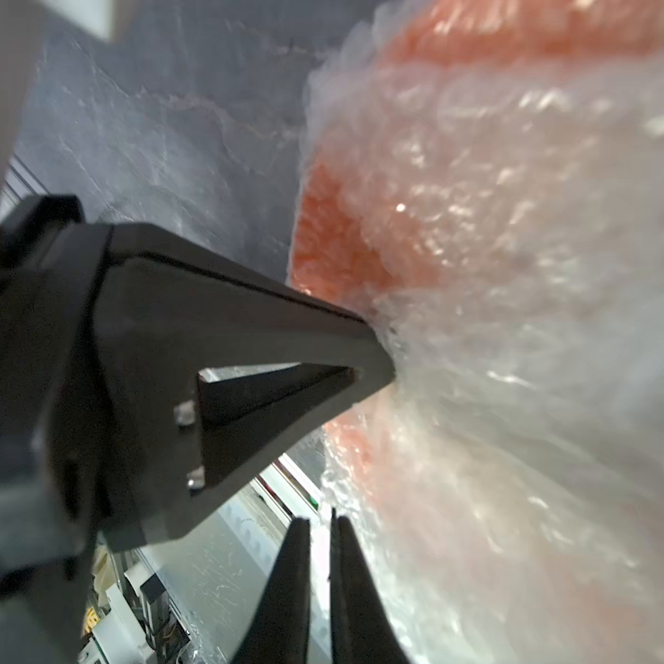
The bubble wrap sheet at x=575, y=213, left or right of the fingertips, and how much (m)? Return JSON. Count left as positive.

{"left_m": -0.046}

